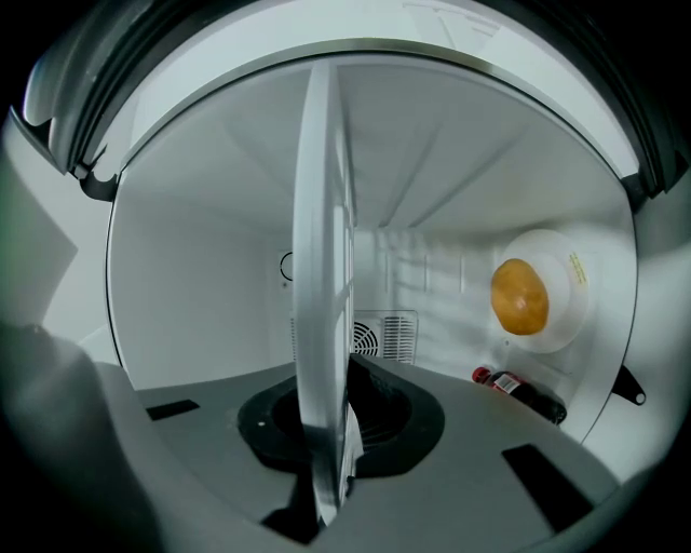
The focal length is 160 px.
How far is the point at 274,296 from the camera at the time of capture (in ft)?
0.863

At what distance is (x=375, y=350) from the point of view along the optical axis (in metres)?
0.260

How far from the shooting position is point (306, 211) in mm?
48

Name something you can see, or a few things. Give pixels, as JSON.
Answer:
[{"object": "red cap", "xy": [479, 375]}, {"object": "white plate", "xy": [566, 313]}, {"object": "shelf", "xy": [319, 271]}, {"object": "fan vent", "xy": [378, 336]}]
